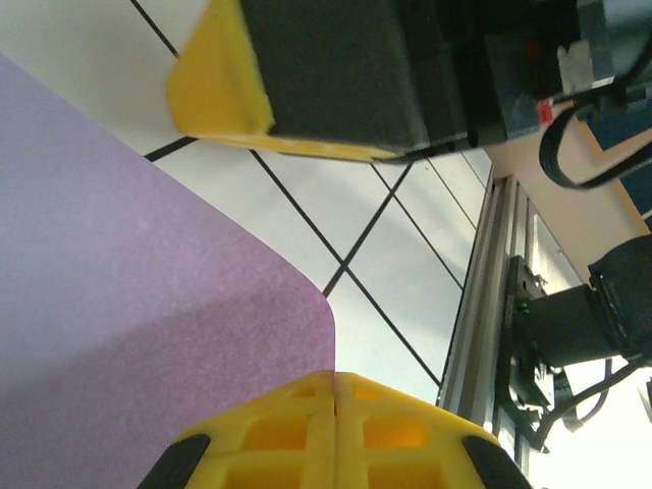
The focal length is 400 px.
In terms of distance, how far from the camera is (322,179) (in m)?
0.249

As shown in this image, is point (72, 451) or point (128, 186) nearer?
point (72, 451)

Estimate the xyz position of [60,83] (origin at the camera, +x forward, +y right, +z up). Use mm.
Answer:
(152, -101, 63)

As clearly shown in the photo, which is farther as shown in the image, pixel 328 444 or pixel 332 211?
pixel 332 211

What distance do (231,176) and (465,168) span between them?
13.23 inches

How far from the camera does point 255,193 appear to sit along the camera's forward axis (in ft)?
0.665

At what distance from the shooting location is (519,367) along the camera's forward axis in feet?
1.047

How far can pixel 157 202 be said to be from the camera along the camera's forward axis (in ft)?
0.526

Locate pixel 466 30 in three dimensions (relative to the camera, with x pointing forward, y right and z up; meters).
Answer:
(0.092, 0.033, 0.050)

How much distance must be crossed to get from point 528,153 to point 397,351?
1.575 feet

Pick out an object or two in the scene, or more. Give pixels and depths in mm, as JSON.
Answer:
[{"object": "lavender sheet", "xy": [132, 306], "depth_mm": 137}]

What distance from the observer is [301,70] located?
91 millimetres

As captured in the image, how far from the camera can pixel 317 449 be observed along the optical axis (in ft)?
0.200

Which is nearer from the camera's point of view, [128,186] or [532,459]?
[128,186]

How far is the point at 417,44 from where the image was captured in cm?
9.5

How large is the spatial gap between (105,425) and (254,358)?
5.3 cm

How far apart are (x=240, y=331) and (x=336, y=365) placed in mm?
60

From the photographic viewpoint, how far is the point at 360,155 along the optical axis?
0.118 metres
